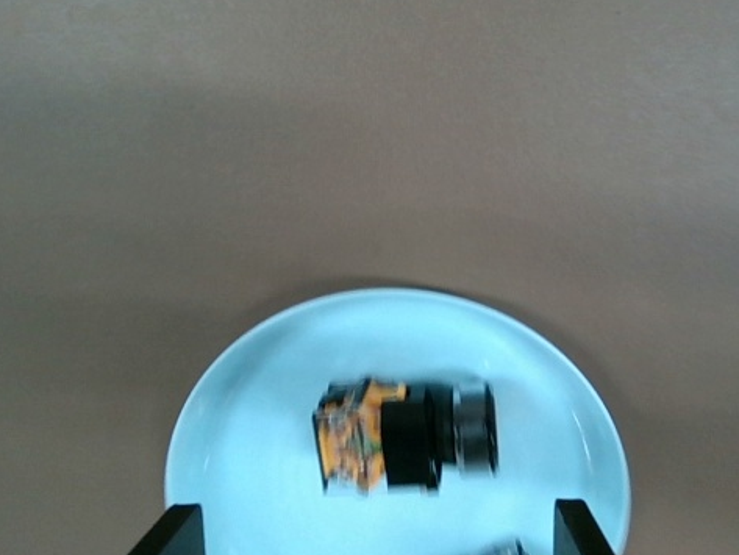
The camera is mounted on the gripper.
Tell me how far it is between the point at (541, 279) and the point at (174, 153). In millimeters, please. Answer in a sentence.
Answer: In the real scene, the point at (541, 279) and the point at (174, 153) are separated by 147 millimetres, point to point.
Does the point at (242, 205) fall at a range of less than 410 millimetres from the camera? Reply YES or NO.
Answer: YES
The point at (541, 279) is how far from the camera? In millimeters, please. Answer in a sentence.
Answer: Seen from the camera, the point at (541, 279) lies at a depth of 228 millimetres.
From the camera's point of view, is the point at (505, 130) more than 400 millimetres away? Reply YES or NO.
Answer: NO
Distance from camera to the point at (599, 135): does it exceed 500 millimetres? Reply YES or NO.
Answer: NO
